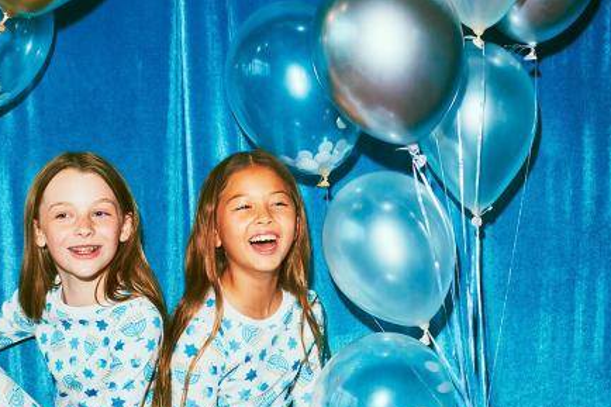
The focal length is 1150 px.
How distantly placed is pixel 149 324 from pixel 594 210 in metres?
1.11

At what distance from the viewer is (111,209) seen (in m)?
2.44

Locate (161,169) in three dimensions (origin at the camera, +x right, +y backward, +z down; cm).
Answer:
(-34, -269, -8)

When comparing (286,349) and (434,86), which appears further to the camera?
(286,349)

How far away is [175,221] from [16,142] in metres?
0.41

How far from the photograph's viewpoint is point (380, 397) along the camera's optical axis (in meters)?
2.08

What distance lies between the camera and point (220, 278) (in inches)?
99.0

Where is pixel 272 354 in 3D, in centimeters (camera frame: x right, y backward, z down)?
(-7, -248, 32)

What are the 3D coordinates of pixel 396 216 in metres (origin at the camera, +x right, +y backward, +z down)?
(0.18, -2.27, 0.02)

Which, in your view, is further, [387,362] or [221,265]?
[221,265]

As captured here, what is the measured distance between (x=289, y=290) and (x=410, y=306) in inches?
14.1

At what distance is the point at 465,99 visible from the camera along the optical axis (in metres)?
2.30

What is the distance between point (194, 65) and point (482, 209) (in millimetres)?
760

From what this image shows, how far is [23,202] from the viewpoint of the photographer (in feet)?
8.76

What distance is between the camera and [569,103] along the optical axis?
2.75m

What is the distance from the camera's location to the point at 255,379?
2.46 meters

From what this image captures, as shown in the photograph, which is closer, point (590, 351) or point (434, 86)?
point (434, 86)

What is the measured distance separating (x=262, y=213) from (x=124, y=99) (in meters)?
0.52

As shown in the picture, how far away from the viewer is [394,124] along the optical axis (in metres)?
2.14

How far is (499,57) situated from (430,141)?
8.9 inches

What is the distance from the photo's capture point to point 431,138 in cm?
238
